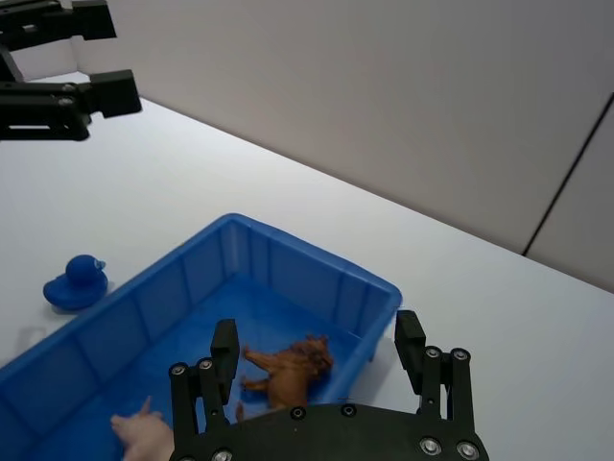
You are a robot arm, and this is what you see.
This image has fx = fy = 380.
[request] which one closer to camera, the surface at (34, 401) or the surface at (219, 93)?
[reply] the surface at (34, 401)
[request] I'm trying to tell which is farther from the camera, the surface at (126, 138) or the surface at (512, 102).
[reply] the surface at (126, 138)
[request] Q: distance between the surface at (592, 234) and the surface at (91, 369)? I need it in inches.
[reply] 19.2 in
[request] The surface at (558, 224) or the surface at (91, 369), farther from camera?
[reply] the surface at (558, 224)
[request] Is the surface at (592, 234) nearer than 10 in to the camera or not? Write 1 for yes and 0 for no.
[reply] 0
